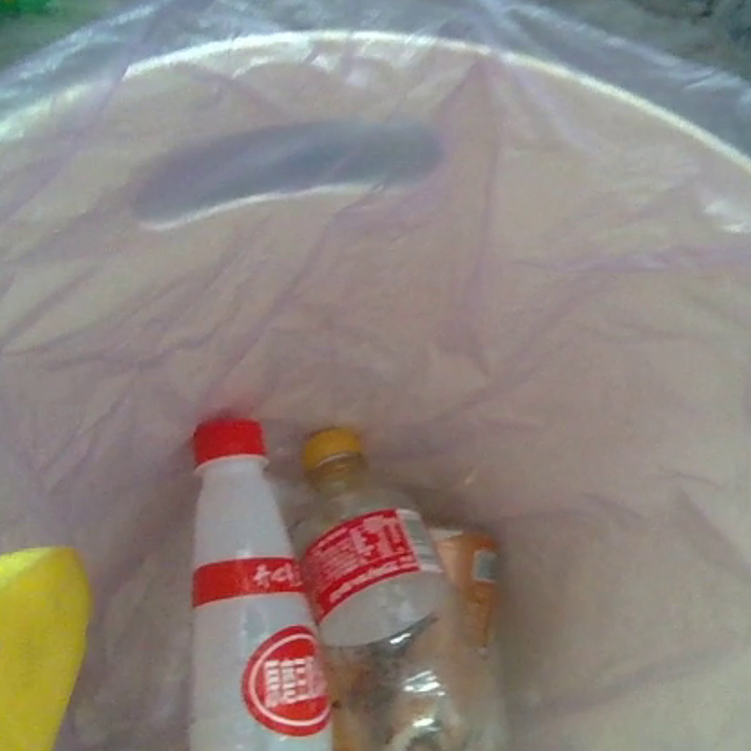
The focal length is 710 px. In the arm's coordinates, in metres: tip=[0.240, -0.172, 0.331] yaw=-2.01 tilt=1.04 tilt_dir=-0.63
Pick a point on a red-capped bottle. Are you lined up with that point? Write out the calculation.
Red-capped bottle: at (256, 623)
Going straight down, the gripper lands at: (276, 699)
Error right in the picture ≈ -0.011 m
Error up in the picture ≈ 0.025 m
Picture right, in the arm's axes = (cos(yaw), sin(yaw)) = (cos(-2.01), sin(-2.01)) = (-0.425, -0.905)
Picture up, in the arm's axes = (-sin(yaw), cos(yaw)) = (0.905, -0.425)
Move = error right × picture right + error up × picture up = -0.011 × (-0.425, -0.905) + 0.025 × (0.905, -0.425) = (0.027, -0.001) m
Goal = tip + move = (0.240, -0.172) + (0.027, -0.001) = (0.267, -0.173) m
Length of the move = √(0.027² + (-0.001)²) = 0.027 m
Lined up (within 0.02 m)? 0.027 ≥ 0.02, so no
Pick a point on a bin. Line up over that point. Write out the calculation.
Bin: at (659, 281)
Going straight down, the gripper lands at: (276, 699)
Error right in the picture ≈ 0.088 m
Error up in the picture ≈ 0.106 m
Picture right, in the arm's axes = (cos(yaw), sin(yaw)) = (cos(-2.01), sin(-2.01)) = (-0.425, -0.905)
Picture up, in the arm's axes = (-sin(yaw), cos(yaw)) = (0.905, -0.425)
Move = error right × picture right + error up × picture up = 0.088 × (-0.425, -0.905) + 0.106 × (0.905, -0.425) = (0.059, -0.125) m
Goal = tip + move = (0.240, -0.172) + (0.059, -0.125) = (0.299, -0.297) m
Length of the move = √(0.059² + (-0.125)²) = 0.138 m
Lined up before moving (within 0.02 m)? 0.138 ≥ 0.02, so no
